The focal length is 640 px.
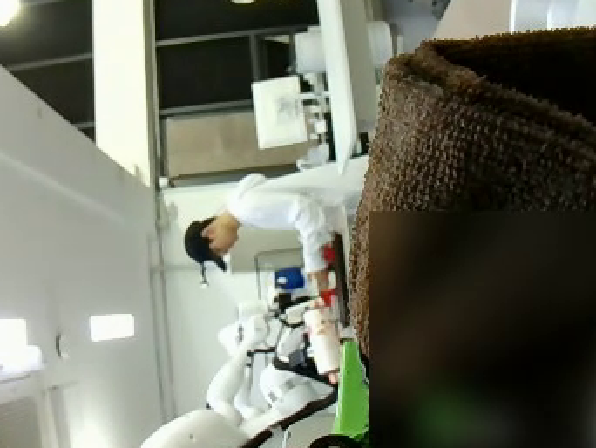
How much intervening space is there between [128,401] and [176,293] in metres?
1.39

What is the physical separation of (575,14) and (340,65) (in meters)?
1.65

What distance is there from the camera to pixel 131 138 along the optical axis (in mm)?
5688

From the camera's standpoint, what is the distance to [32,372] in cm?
304.5

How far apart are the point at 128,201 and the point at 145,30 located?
180.9cm

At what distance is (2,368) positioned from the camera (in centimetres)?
274.6

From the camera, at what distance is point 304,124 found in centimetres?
537.6

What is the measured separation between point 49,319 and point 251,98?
3.31 m

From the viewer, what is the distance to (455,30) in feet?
2.19

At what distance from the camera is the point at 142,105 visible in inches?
225.20

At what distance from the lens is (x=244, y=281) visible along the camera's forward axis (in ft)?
18.62

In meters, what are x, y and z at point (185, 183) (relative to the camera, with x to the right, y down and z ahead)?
(-1.060, -0.375, 5.933)

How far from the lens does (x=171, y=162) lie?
19.563 feet

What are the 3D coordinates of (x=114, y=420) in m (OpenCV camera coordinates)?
(-1.241, 1.355, 4.088)
